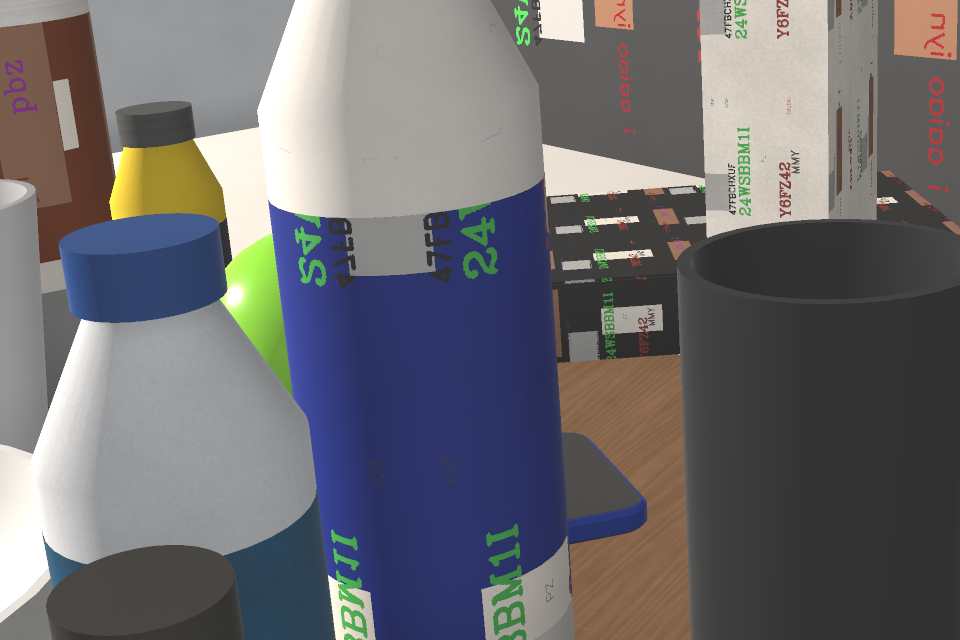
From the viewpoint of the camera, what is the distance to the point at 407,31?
1.054 feet

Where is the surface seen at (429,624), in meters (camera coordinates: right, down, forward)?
(-0.012, 0.074, 0.356)

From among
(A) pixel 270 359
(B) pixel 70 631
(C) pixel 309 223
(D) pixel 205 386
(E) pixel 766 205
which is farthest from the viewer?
(A) pixel 270 359

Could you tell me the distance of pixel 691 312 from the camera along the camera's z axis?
0.310 metres

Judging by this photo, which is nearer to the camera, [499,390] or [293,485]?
[293,485]

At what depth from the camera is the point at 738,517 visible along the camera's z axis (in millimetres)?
311

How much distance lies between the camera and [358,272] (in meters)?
0.330

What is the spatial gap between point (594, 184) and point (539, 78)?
0.205 meters

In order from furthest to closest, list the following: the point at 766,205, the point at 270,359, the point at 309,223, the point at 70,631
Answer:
the point at 270,359, the point at 766,205, the point at 309,223, the point at 70,631

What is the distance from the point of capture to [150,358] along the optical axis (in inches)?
10.60

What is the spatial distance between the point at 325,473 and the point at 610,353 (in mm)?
264

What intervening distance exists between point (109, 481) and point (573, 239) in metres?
0.409

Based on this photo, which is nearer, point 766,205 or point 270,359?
point 766,205

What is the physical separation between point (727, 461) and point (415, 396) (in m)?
0.074

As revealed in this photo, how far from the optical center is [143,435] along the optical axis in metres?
0.267

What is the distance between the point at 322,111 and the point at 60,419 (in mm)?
92

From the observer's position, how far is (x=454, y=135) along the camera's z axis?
322 mm

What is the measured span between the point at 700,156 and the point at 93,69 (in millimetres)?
440

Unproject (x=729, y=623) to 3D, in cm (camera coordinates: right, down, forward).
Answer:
(5.5, 6.7, 32.2)

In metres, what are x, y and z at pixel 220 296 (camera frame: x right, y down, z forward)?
(-0.049, -0.004, 0.278)

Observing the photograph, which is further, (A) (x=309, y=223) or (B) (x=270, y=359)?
(B) (x=270, y=359)

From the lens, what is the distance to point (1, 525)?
1.343 ft

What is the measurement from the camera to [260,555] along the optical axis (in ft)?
0.908
